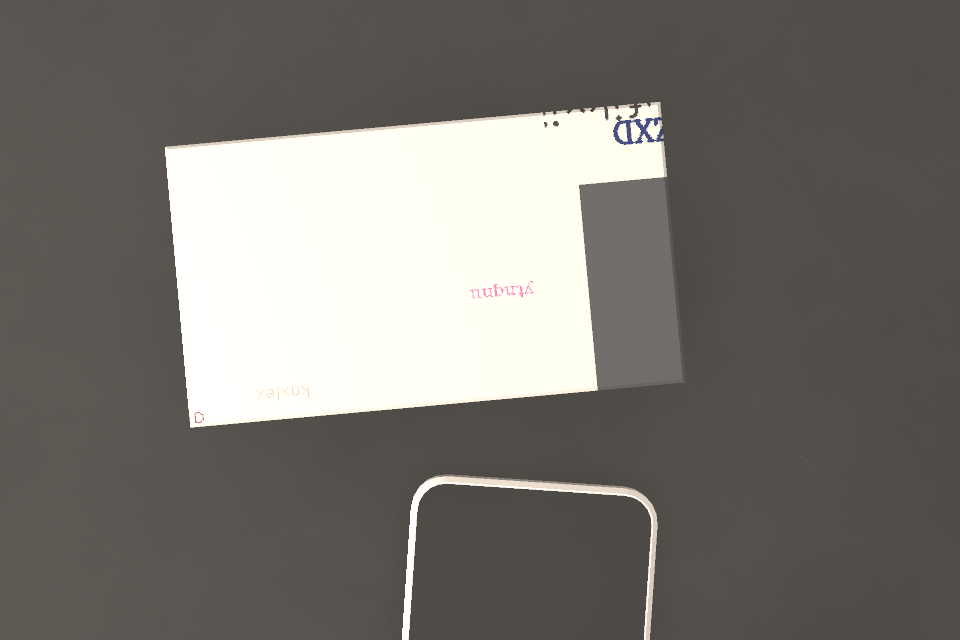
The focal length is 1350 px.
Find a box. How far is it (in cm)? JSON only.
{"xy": [425, 264], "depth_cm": 32.3}
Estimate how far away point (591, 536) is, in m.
0.39
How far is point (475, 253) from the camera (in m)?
0.32
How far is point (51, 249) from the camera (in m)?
0.40
